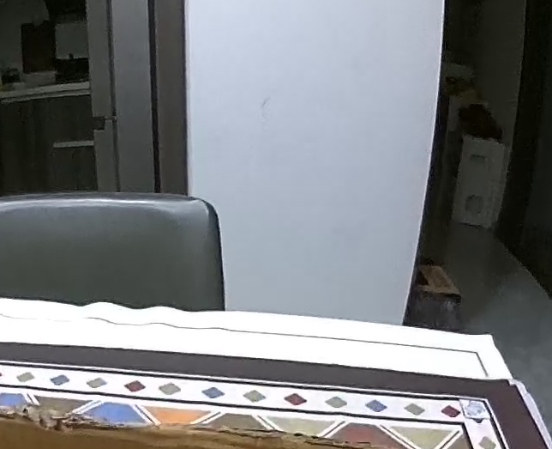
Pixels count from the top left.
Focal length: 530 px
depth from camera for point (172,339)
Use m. 0.52
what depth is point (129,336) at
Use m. 0.51
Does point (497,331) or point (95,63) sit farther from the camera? point (497,331)
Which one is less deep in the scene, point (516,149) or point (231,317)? point (231,317)
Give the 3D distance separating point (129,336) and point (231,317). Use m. 0.11
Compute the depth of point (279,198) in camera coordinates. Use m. 1.31
